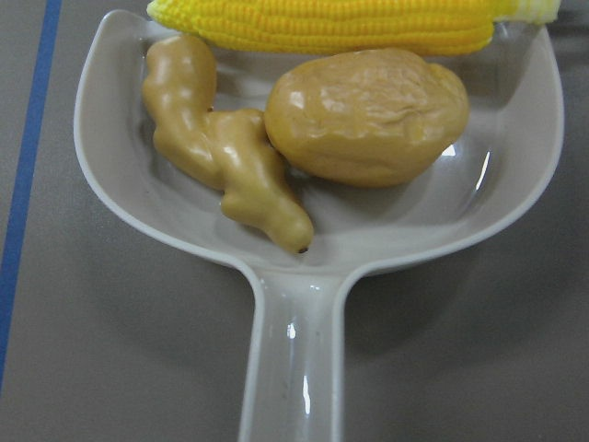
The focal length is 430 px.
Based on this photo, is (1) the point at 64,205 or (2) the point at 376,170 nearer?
(2) the point at 376,170

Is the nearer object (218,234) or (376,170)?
(376,170)

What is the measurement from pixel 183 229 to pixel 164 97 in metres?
0.068

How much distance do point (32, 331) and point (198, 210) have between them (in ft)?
0.335

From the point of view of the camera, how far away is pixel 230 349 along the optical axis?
0.207m

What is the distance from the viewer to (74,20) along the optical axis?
0.272 metres

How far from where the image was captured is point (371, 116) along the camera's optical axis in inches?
7.12

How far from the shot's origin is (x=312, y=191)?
0.228m

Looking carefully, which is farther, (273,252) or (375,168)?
(273,252)

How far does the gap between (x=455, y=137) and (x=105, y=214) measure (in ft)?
0.596

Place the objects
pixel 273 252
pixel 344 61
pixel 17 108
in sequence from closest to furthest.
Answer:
pixel 344 61 < pixel 273 252 < pixel 17 108

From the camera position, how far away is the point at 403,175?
20.3 centimetres

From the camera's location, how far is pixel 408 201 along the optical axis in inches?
8.82

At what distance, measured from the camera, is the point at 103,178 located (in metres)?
0.189

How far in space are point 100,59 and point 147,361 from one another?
155 millimetres

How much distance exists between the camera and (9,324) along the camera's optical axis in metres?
0.216

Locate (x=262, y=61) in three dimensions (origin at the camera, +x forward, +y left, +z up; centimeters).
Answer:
(25.4, 1.9, 9.6)

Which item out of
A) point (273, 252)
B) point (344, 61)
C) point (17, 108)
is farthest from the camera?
point (17, 108)

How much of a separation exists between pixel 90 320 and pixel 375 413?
14.6 cm

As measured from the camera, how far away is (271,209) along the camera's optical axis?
0.667 ft

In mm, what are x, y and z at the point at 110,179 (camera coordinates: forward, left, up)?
(199, 86, 21)

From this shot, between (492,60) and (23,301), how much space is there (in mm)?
288

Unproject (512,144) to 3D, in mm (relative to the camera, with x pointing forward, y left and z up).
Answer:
(217, -110, 40)
